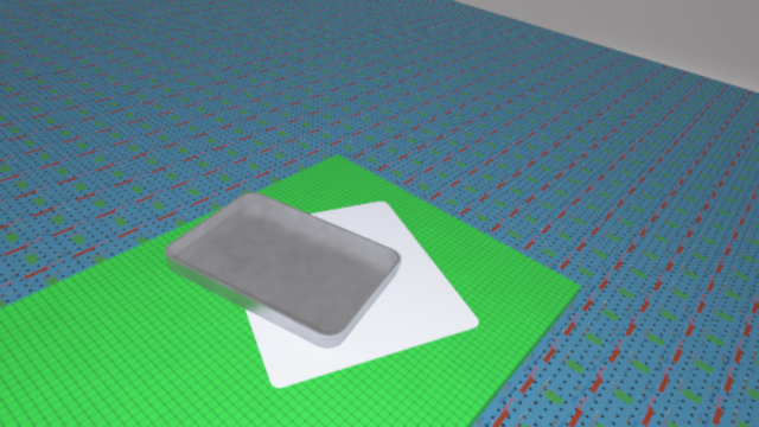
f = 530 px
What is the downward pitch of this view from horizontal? 36 deg
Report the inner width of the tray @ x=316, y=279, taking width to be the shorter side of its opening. 8 inches
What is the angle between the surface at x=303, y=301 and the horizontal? 0 deg
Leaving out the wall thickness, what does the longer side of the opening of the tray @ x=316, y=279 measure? 12 inches
